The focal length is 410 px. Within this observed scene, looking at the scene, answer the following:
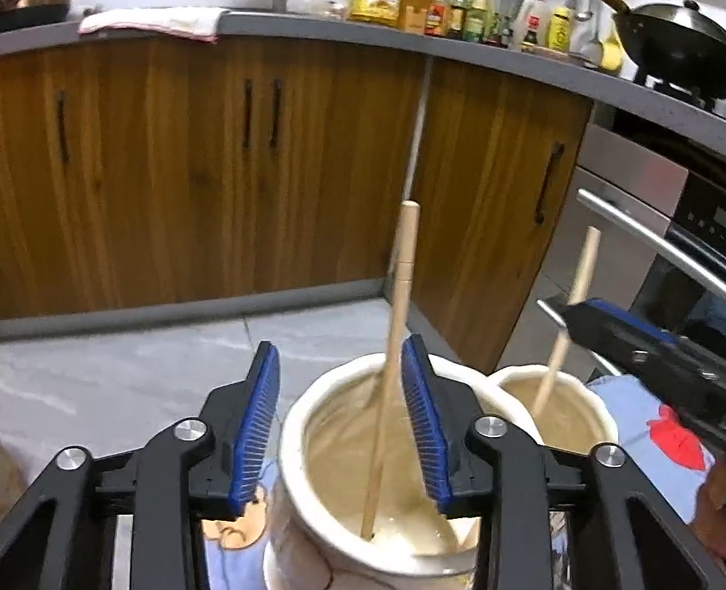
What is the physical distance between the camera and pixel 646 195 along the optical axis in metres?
0.49

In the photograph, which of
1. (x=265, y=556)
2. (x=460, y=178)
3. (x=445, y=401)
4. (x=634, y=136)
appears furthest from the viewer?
(x=460, y=178)

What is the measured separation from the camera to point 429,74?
89.3 cm

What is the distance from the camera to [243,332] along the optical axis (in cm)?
109.1

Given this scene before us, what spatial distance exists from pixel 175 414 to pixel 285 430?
85.4cm

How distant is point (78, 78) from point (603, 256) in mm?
1009

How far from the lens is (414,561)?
0.292ft

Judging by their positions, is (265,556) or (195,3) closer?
(265,556)

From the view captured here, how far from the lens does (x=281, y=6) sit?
996mm

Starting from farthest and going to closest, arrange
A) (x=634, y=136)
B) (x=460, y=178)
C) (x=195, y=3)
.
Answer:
(x=195, y=3), (x=460, y=178), (x=634, y=136)

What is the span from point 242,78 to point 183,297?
1.861 ft

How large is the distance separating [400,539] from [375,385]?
0.405ft

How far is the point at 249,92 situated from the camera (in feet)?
2.49

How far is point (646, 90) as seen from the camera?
416 millimetres

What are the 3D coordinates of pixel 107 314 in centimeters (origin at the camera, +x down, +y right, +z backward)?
(6.6, -66.3, -92.3)

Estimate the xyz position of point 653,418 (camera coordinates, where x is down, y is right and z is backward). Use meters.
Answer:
(0.134, 0.295, -0.327)

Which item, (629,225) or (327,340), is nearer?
(629,225)

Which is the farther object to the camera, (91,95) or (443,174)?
(443,174)

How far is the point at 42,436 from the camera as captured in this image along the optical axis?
67.1cm

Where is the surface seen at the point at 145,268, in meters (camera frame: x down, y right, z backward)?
(-0.055, -0.524, -0.892)

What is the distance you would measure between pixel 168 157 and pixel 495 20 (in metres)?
1.05

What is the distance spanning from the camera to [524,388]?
0.666ft

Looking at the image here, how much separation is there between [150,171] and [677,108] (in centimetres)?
95.7
